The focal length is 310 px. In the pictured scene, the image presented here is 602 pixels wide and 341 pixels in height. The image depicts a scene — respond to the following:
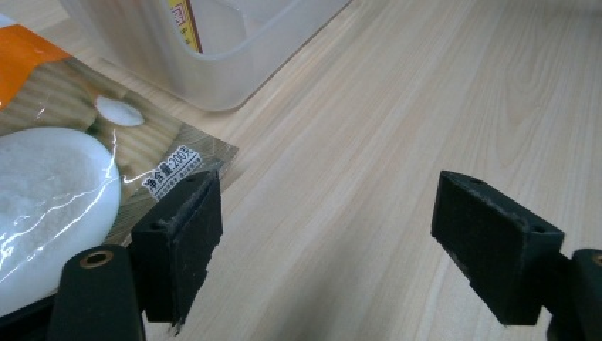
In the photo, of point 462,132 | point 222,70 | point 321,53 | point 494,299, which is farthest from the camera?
point 321,53

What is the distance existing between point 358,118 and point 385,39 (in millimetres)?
99

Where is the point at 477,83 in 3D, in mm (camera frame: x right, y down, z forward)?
(135, -67, 234)

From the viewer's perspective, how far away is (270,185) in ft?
0.58

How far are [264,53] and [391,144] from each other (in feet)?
0.32

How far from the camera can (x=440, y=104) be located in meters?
0.22

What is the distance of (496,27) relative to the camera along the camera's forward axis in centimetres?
27.9

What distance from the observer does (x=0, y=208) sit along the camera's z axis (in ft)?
0.40

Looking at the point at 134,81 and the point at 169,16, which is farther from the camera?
the point at 134,81

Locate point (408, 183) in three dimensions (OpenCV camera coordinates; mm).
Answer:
(63, 8, 180)

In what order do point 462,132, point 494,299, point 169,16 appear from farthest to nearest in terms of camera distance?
1. point 462,132
2. point 169,16
3. point 494,299

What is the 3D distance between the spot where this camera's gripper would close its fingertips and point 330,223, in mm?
55

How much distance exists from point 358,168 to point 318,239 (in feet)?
0.17

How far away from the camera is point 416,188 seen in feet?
0.59

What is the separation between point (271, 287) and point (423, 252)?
0.08m

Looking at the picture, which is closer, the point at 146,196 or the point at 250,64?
the point at 146,196

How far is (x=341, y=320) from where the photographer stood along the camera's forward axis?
0.14m

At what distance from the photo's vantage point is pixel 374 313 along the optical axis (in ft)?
0.46

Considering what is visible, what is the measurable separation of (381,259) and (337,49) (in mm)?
171

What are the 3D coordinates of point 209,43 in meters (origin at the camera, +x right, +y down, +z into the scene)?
(-0.057, -0.079, 0.190)

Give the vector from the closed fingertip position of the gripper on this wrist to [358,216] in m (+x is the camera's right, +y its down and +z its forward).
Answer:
(0.021, 0.017, 0.054)

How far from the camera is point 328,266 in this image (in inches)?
5.97

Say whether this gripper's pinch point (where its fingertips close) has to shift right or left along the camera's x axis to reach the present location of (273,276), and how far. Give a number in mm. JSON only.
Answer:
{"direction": "left", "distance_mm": 23}

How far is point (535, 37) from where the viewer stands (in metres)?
0.27

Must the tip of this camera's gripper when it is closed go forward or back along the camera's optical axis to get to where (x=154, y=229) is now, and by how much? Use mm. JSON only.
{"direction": "back", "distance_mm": 48}

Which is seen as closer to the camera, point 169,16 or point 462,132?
point 169,16

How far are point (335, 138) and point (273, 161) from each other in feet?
0.14
